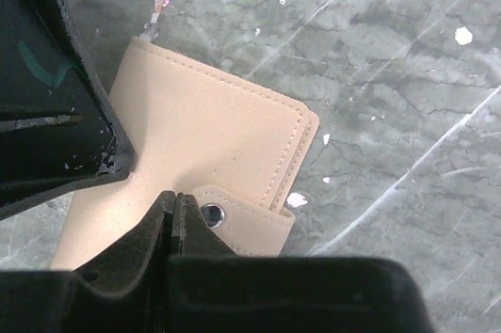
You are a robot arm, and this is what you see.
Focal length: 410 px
From the wrist camera view, is the tan card holder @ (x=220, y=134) on the gripper's left side? Yes or no?
=> no
How far is the tan card holder beyond where the jaws currently end, along the gripper axis?
=> 23 mm
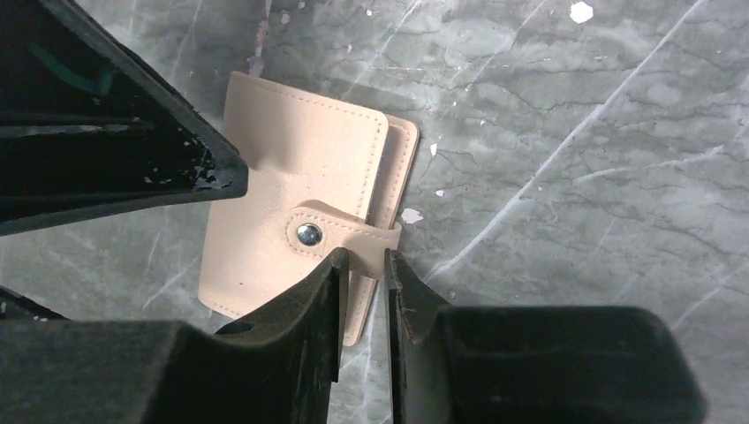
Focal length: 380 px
From the wrist camera view, is the tan card holder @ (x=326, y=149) on the gripper's left side? Yes or no?
=> yes
How far is the tan card holder beyond where the jaws currently end, along the gripper axis?
=> 31 mm
